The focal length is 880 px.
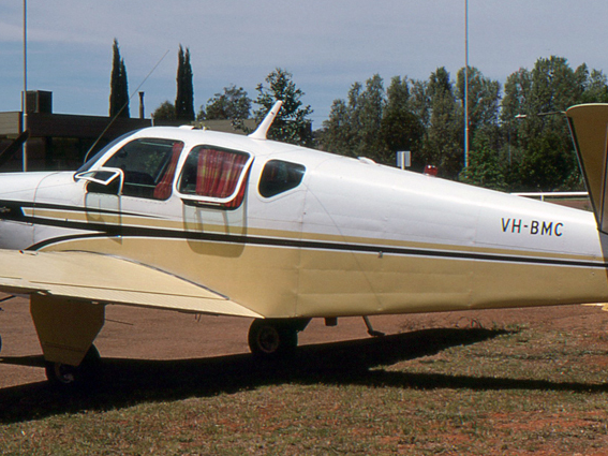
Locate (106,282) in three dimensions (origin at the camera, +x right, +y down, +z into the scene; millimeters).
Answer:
(-1964, 546, 8803)

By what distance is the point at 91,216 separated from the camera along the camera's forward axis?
32.6 ft

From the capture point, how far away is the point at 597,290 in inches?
317

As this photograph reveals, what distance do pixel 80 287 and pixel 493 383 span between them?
428 centimetres

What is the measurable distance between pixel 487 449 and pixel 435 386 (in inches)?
96.3

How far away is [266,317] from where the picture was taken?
9.37 meters

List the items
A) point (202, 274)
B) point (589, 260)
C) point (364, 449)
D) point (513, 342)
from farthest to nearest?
point (513, 342) > point (202, 274) > point (589, 260) > point (364, 449)

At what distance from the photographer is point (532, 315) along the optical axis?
14.6m

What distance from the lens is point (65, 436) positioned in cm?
732

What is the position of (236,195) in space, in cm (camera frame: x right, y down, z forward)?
(-71, -34, 934)

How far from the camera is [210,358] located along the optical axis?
11.3 metres

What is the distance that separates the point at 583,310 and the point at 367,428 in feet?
28.8

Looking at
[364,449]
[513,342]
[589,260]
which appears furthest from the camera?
[513,342]

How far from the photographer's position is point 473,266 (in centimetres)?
857

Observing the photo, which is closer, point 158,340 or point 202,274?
point 202,274

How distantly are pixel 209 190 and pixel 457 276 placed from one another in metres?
2.78

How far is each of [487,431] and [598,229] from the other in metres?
2.17

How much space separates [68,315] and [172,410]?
1637mm

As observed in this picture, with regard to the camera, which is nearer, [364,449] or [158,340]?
[364,449]

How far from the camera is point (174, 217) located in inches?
378

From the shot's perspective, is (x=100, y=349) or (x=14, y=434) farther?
(x=100, y=349)

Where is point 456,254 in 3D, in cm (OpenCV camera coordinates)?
(149, 26, 862)

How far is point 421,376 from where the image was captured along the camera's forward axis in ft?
31.9
